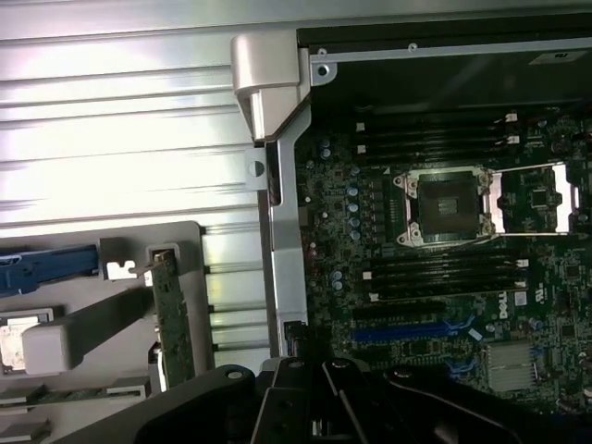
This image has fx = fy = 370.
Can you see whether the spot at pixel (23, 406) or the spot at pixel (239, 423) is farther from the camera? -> the spot at pixel (23, 406)
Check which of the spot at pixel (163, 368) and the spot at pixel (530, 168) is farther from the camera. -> the spot at pixel (530, 168)
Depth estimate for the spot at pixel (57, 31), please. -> 35.7 cm
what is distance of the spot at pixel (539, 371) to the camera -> 35.4 cm
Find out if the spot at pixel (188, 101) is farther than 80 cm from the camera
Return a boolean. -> false
